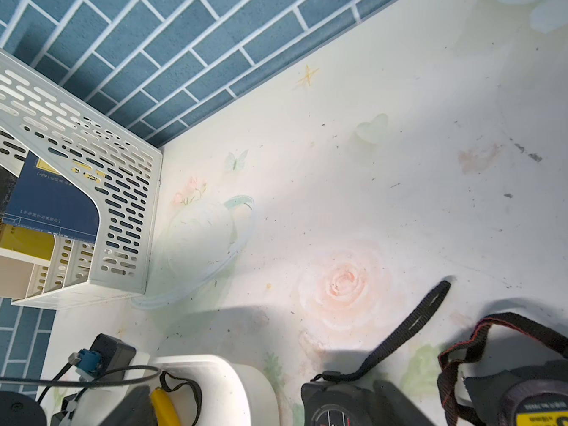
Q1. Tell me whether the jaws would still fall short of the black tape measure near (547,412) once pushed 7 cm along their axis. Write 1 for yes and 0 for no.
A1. 0

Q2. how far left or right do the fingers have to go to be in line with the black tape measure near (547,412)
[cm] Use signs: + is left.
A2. -16

